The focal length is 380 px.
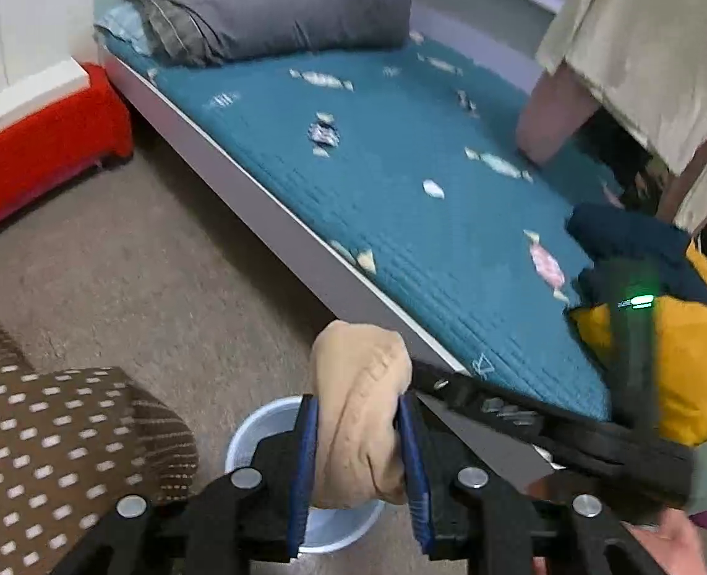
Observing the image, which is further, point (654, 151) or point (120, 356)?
point (120, 356)

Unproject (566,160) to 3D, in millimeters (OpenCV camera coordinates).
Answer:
(634, -389, 970)

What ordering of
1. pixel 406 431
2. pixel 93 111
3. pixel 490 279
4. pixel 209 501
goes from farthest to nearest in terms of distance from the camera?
pixel 93 111, pixel 490 279, pixel 406 431, pixel 209 501

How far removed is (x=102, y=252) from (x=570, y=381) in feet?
3.877

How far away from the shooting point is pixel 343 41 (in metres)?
1.037

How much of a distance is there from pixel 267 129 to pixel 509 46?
113.4 centimetres

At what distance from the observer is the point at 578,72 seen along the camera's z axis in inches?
21.12

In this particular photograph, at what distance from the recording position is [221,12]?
73.7 cm

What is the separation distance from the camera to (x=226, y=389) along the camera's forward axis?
2.689ft

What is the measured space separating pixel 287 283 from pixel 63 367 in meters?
0.648

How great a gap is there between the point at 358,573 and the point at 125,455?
0.753 m

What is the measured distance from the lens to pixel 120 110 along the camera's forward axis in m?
0.985

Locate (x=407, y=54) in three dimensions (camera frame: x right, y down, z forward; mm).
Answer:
(194, -857, 1198)

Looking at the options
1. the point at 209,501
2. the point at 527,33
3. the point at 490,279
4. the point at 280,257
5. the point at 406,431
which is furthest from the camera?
the point at 527,33

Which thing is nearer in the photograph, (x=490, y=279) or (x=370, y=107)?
(x=490, y=279)

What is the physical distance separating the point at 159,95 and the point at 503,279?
0.898 meters

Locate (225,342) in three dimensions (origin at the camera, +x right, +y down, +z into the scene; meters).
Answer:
(-0.312, 0.132, 0.885)

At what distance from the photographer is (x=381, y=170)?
697 millimetres

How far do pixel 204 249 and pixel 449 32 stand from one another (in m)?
1.336

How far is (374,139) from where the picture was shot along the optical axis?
760 millimetres

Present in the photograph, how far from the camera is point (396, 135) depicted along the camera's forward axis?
0.792m

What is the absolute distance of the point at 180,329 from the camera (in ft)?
2.870

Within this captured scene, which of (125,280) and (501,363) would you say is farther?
(125,280)
